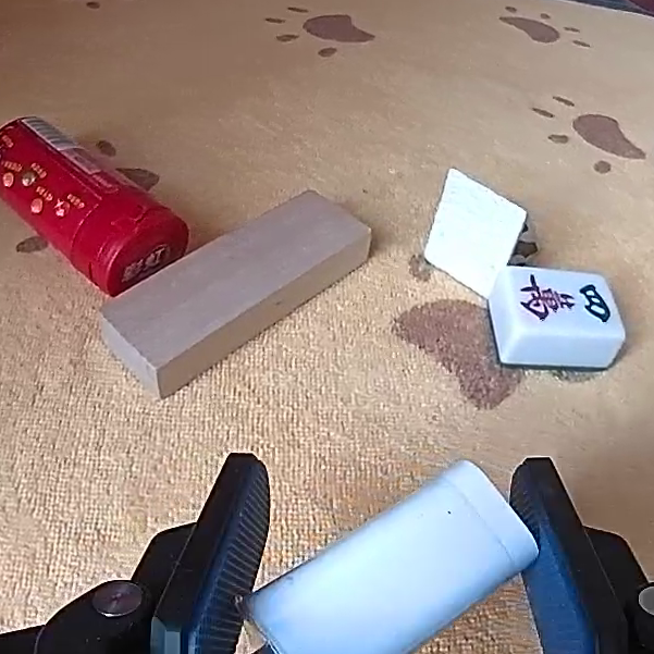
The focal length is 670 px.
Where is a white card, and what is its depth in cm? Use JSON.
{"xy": [470, 226], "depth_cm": 21.4}
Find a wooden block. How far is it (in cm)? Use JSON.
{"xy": [236, 293], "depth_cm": 19.1}
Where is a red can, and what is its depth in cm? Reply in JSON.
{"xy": [82, 208], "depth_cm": 18.9}
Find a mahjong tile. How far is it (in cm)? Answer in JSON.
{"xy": [554, 316], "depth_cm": 20.1}
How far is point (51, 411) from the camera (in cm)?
16.8
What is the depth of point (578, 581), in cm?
8.1
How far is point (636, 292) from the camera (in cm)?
24.5
